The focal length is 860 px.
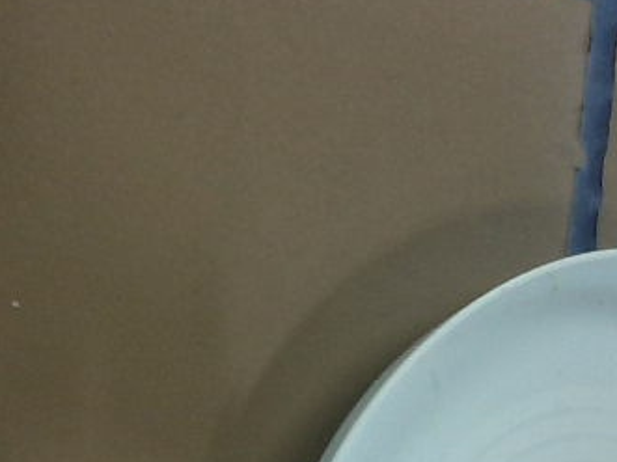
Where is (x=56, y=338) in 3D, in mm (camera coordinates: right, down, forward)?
(-50, 21, 170)

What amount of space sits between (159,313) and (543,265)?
3.89 inches

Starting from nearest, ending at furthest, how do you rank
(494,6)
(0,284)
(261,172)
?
1. (0,284)
2. (261,172)
3. (494,6)

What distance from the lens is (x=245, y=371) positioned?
186 mm

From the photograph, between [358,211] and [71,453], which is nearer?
[71,453]

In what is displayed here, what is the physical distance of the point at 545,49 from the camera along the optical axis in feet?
0.716

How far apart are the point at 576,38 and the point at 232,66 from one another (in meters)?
0.093

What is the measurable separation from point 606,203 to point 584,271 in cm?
3.0

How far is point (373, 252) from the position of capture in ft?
0.653

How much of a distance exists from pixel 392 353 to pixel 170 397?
0.054m

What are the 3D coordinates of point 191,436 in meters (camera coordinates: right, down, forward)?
(-0.025, 0.044, 0.182)

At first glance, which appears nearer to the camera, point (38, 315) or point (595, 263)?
point (38, 315)

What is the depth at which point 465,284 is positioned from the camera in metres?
0.209

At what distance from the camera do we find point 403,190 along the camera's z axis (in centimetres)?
20.2

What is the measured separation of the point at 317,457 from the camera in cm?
19.4

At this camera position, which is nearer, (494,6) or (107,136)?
(107,136)

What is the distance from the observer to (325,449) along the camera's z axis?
194mm

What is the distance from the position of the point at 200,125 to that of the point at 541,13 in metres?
0.093

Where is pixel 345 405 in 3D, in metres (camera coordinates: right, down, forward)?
(0.009, 0.040, 0.196)

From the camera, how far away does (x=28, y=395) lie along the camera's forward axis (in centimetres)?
16.8

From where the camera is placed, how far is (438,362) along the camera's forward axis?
192 mm

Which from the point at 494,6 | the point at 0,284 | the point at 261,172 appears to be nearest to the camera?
the point at 0,284

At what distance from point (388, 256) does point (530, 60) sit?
0.202ft
